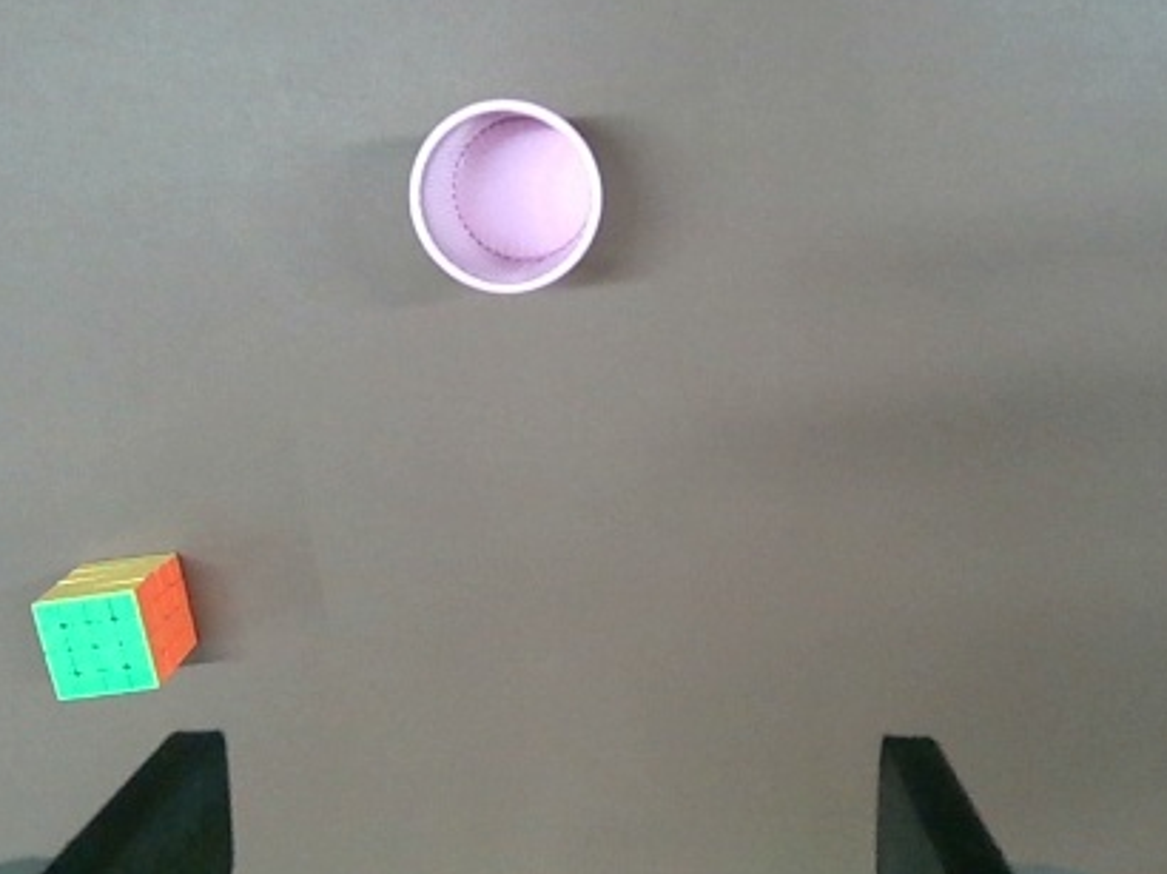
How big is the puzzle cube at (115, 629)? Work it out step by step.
Real size ≈ 7.7 cm
Edge pixels: (101, 561), (128, 689)
Apparent size = √((128 - 101)² + (689 - 561)²) = 131 px
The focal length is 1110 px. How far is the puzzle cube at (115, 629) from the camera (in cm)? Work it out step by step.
Depth = focal length · real size / apparent size = 1110 · 7.7 / 131 = 65.2 cm
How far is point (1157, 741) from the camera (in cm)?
67.6
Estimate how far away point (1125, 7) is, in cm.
58.8
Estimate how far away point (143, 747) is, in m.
0.68
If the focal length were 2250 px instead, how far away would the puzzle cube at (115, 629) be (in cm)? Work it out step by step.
Depth = focal length · real size / apparent size = 2250 · 7.7 / 131 = 132.3 cm
